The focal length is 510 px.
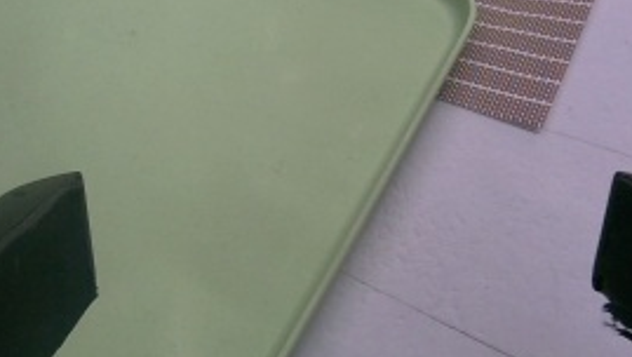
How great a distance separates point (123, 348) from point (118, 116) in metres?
0.112

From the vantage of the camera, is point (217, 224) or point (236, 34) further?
point (236, 34)

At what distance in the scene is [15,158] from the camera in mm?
238

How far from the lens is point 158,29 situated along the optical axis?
270mm

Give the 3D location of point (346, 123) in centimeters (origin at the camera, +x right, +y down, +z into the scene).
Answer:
(1.3, -2.4, 22.3)

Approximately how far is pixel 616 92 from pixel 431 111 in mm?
77

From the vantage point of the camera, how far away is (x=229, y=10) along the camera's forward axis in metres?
0.270

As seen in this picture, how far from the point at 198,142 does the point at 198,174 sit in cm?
1.8

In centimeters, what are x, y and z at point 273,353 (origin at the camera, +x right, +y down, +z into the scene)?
(-1.5, 6.0, 17.6)

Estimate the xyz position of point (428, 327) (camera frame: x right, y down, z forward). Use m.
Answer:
(0.038, 0.051, 0.178)

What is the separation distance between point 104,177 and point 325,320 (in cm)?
11.8

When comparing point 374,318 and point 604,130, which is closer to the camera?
point 374,318

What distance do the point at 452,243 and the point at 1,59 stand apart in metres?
0.259

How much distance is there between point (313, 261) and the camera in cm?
19.2

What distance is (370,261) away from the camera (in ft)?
0.630

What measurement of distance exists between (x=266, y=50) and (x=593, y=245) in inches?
6.47

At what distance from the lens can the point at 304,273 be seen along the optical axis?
190 millimetres

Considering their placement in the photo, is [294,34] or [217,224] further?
[294,34]

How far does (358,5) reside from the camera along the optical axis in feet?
0.843

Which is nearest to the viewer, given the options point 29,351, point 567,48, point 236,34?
point 29,351

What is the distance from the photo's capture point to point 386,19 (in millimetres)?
250

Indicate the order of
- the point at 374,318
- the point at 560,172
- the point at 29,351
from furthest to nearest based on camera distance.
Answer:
the point at 560,172 > the point at 374,318 > the point at 29,351

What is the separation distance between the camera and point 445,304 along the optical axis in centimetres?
18.1
